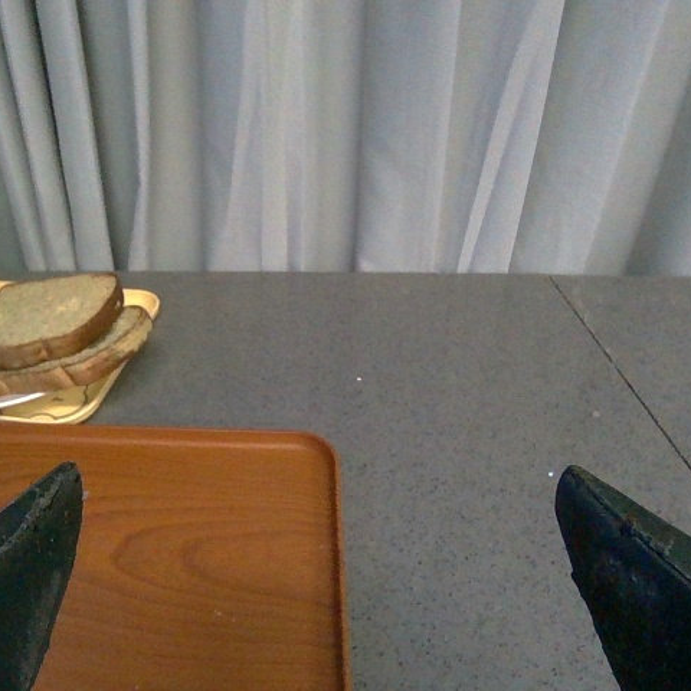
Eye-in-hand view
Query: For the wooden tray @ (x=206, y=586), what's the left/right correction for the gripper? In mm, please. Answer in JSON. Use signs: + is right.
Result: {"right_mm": -48}
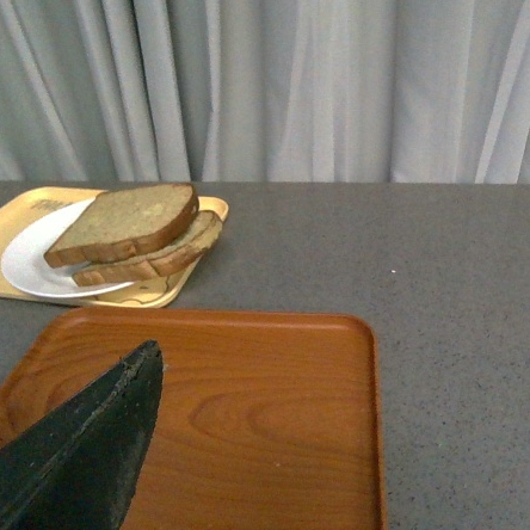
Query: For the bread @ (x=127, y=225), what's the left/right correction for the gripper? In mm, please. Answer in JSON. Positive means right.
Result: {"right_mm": -199}
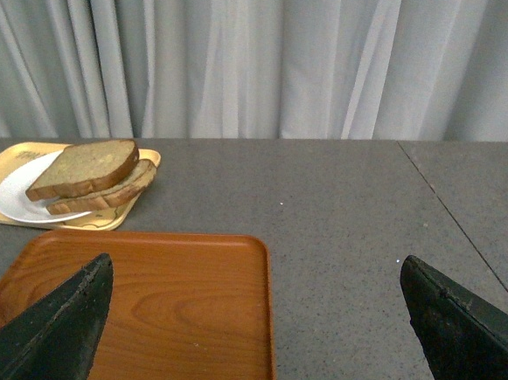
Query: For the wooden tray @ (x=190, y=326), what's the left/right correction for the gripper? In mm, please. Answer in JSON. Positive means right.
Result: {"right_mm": -47}
